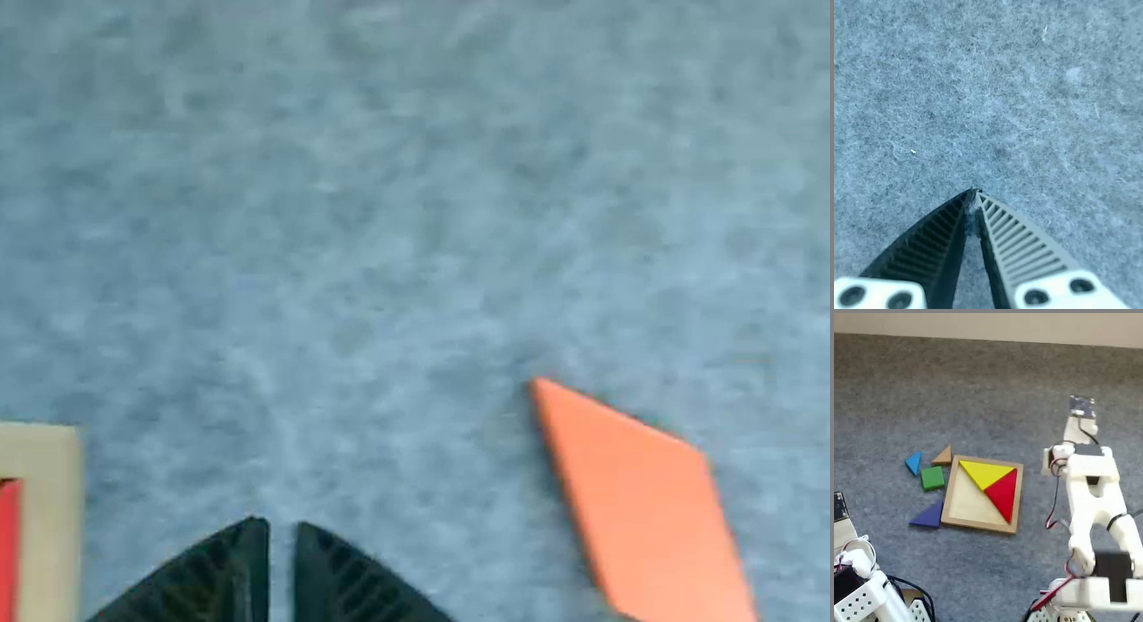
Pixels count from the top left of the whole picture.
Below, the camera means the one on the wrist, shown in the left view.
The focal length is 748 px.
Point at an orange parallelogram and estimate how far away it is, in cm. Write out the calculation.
Position in the image: (647, 526)
Edge pixels: (586, 551), (720, 505)
Span in the image = √((720 - 586)² + (551 - 505)²) = 142 px
Real span ≈ 2.8 cm
Distance = focal length × real span / span in the image = 748 × 2.8 / 142 = 14.7 cm
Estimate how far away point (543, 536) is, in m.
0.155
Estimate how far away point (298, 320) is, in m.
0.156
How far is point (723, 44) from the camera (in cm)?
15.0
